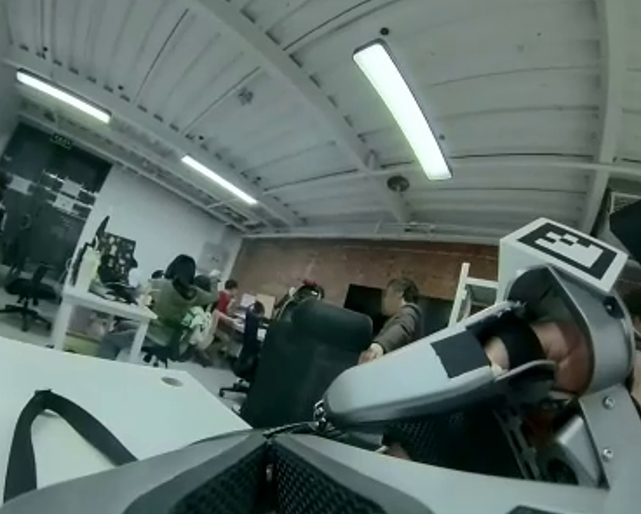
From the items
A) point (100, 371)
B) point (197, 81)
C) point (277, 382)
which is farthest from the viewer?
point (197, 81)

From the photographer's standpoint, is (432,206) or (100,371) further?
(432,206)

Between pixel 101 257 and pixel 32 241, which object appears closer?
pixel 101 257

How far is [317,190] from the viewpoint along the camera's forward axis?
3.802 metres

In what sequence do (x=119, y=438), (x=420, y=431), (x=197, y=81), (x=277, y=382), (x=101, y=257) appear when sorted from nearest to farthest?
(x=420, y=431)
(x=119, y=438)
(x=277, y=382)
(x=101, y=257)
(x=197, y=81)

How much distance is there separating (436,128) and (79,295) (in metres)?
2.848

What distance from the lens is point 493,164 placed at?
2150mm

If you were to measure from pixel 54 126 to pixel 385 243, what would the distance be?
5.085 metres

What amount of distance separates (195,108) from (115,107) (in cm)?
104.9

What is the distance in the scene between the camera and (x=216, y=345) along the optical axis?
3.789 meters

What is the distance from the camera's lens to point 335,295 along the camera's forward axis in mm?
3707

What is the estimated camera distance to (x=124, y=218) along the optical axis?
363.7 centimetres

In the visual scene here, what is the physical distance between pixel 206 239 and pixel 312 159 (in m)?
2.729

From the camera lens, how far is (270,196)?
4.309m

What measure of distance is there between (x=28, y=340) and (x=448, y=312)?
409.7 cm

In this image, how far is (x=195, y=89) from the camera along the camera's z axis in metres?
2.351

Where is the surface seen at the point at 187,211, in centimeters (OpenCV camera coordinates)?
(-240.0, -90.9, 447.4)

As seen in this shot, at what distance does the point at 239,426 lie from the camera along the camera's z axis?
1.512 feet

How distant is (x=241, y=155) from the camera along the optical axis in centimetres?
341.4

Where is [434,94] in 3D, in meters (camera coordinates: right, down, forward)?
(0.872, -1.215, 1.858)

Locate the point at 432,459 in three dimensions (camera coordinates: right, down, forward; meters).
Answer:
(0.061, 0.096, 0.106)

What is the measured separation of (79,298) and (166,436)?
1348 mm

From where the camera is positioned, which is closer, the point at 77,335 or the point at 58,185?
the point at 77,335
